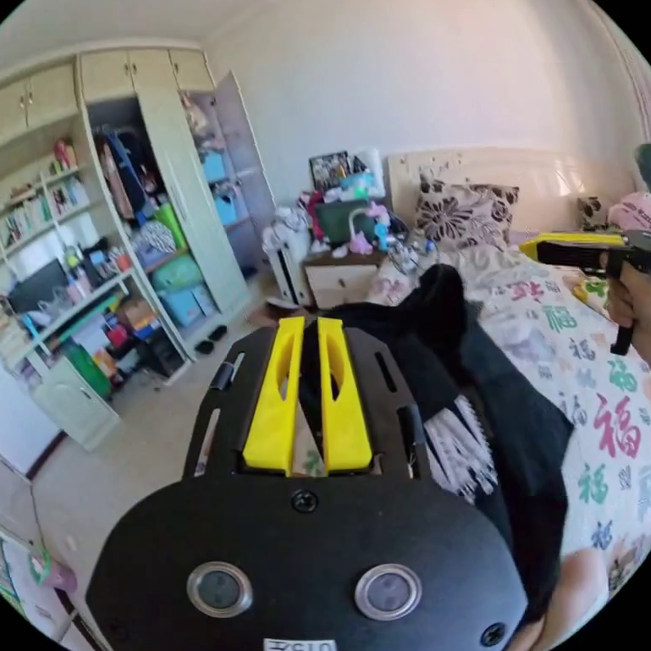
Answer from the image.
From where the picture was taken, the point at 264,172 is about 2.06 m away.
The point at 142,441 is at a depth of 1.31 m.
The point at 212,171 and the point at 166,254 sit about 1.04 m from each other.
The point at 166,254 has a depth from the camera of 1.69 m.
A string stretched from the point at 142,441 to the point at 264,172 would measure 2.63 m.
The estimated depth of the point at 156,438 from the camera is 1.33 m.
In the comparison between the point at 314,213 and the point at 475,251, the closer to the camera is the point at 475,251.
